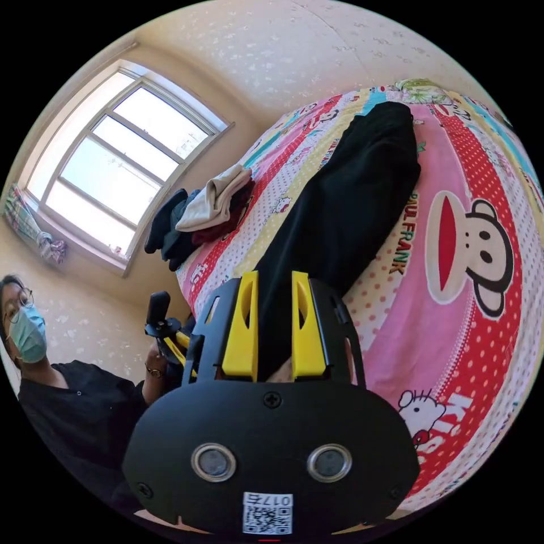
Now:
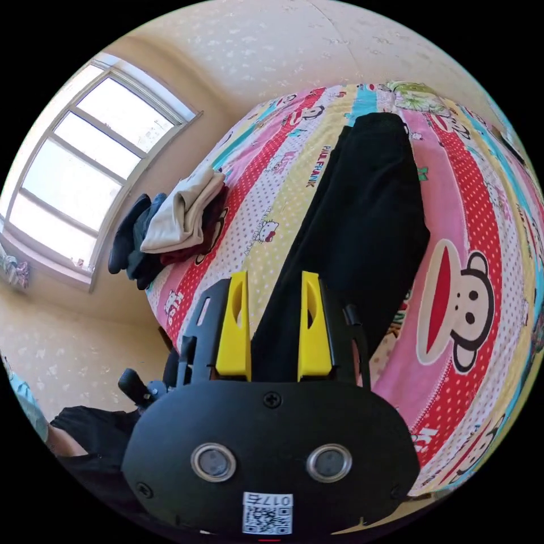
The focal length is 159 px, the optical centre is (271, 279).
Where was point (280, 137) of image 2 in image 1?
[300, 138]
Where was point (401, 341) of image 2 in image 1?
[408, 278]
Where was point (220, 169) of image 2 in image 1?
[249, 168]
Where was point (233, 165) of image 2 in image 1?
[260, 164]
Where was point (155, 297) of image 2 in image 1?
[183, 273]
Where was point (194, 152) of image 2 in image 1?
[227, 159]
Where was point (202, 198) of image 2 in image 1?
[231, 185]
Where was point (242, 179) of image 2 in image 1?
[266, 174]
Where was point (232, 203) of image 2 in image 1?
[256, 192]
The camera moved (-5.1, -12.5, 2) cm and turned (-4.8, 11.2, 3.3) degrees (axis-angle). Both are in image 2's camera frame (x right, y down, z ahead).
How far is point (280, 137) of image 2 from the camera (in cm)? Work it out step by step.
Same point in image 1: (300, 138)
Lens distortion: too large to triangulate
Depth ≈ 51.6 cm
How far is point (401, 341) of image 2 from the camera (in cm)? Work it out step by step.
Same point in image 1: (408, 278)
Lens distortion: too large to triangulate
Depth ≈ 19.0 cm
